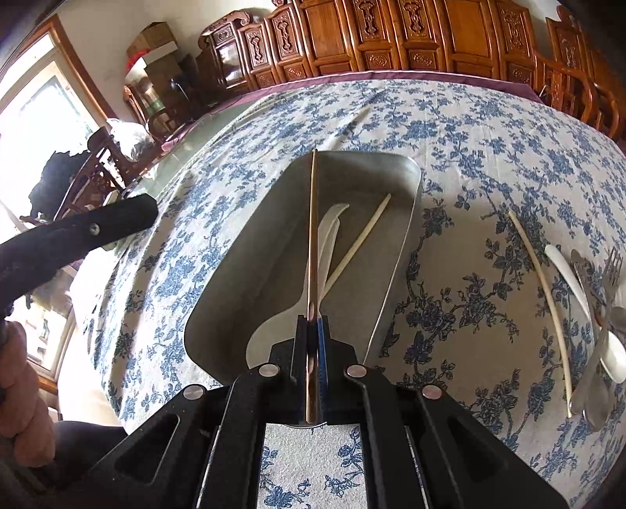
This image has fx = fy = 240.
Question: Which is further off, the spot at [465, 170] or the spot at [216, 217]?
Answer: the spot at [216, 217]

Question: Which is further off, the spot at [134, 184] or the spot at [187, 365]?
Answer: the spot at [134, 184]

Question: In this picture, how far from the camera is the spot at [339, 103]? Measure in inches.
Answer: 16.0 in

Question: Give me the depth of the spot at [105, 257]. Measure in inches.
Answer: 15.9 in

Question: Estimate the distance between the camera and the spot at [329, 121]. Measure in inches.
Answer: 14.5 in

